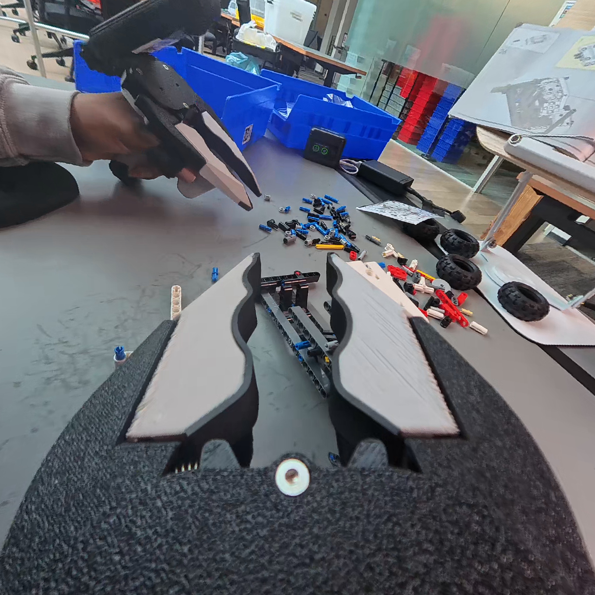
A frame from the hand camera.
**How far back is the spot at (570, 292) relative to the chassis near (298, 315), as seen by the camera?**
202.8 cm

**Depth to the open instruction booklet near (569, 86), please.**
32.8 cm

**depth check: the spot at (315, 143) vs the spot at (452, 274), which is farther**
the spot at (315, 143)

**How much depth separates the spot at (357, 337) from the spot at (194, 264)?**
19.4 cm

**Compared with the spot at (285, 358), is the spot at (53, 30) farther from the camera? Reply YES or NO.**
YES

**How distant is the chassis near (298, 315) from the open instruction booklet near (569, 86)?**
41.5 cm

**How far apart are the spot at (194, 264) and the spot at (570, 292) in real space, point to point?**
291.5 cm

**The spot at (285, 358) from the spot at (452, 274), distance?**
25.9 cm

